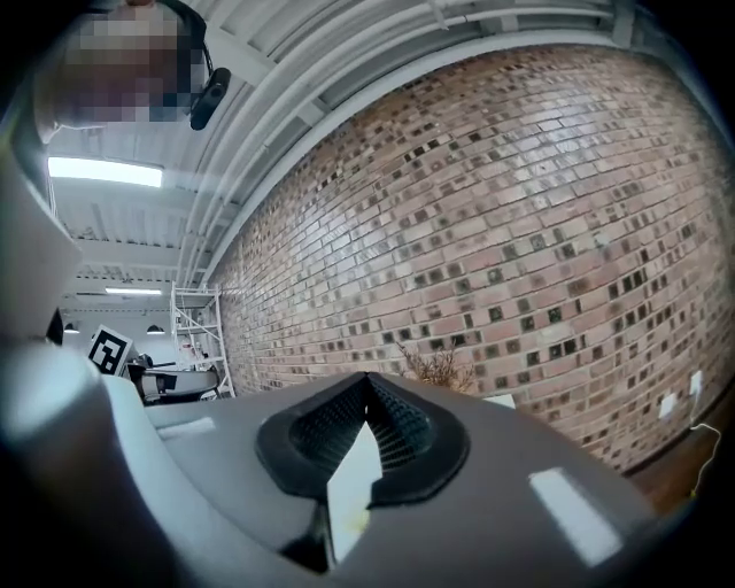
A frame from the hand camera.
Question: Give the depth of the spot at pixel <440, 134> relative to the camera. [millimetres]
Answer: 574 millimetres

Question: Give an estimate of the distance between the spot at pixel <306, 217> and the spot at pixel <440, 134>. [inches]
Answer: 33.1 inches

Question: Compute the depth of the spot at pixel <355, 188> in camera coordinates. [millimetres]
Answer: 797 millimetres

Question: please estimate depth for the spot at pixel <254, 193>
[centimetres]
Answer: 145.6 centimetres

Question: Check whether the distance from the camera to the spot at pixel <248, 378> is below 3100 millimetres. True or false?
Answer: True

